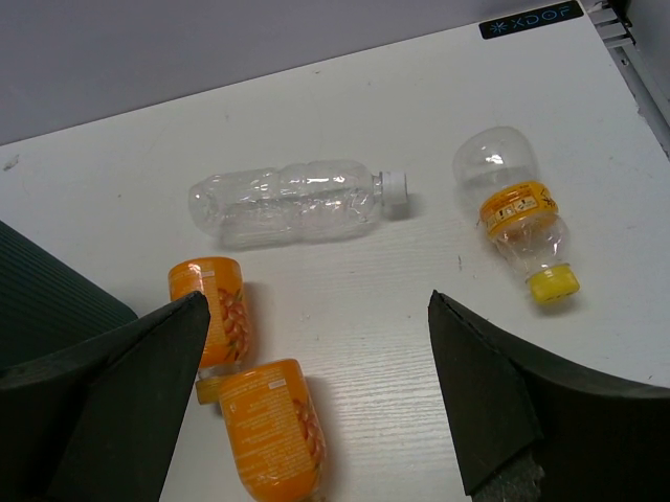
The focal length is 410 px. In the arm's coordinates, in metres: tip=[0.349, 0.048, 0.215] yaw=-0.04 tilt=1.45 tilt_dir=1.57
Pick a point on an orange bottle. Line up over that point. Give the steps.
Orange bottle: pixel (275, 434)
Going straight down, the gripper lands at: (401, 412)
Error right in the image ≈ -0.074 m
Error up in the image ≈ -0.023 m
Image right, in the arm's axes = (cos(yaw), sin(yaw)) = (cos(-0.04), sin(-0.04)) = (0.999, -0.040)
Image up, in the arm's axes = (-sin(yaw), cos(yaw)) = (0.040, 0.999)
Move = error right × image right + error up × image up = -0.074 × (0.999, -0.040) + (-0.023) × (0.040, 0.999) = (-0.075, -0.020) m
Target = tip + move = (0.349, 0.048) + (-0.075, -0.020) = (0.274, 0.028) m
Length of the move = √((-0.075)² + (-0.020)²) = 0.078 m
Lined up already (within 0.02 m)? 0.078 ≥ 0.02, so no
